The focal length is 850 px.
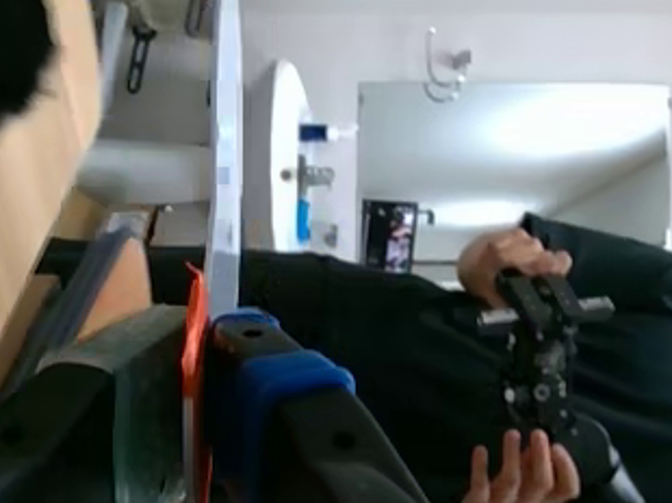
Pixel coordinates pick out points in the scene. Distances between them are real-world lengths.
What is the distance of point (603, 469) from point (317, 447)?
64.5 cm

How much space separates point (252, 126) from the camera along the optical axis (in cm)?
217.6

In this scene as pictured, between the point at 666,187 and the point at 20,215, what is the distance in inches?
89.60

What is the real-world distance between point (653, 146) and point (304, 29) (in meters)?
1.076

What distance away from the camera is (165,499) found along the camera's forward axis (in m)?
0.113

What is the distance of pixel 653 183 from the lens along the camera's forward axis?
252.1cm

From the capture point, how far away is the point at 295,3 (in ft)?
8.094

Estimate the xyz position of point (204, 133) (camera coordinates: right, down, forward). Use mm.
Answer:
(-392, -348, 2536)

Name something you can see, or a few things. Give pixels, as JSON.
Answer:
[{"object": "person", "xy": [616, 432]}, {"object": "thin pale strip", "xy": [224, 129]}]

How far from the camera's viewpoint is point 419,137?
2.722 meters

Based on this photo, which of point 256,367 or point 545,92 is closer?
point 256,367

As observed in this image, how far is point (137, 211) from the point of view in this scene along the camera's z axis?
2396 millimetres

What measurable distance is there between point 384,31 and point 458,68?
0.241 metres

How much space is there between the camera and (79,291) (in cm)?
58.3

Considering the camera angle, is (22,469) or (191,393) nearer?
(22,469)

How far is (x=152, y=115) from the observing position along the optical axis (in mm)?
2550

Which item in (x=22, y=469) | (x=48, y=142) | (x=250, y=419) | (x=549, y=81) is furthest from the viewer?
(x=549, y=81)

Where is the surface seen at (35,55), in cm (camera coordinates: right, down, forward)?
(-6.5, -4.2, 18.2)
